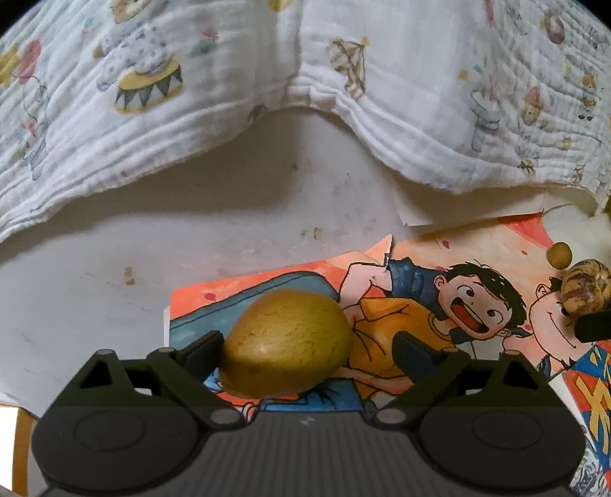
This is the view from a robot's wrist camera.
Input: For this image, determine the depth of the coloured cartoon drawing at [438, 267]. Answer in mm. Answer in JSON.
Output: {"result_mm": 213}
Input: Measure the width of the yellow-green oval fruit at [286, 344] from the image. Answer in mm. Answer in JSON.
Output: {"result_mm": 59}
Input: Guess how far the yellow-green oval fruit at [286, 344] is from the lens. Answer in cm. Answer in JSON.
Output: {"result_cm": 11.5}
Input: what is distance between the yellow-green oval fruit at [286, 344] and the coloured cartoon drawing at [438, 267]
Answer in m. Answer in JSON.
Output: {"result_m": 0.154}
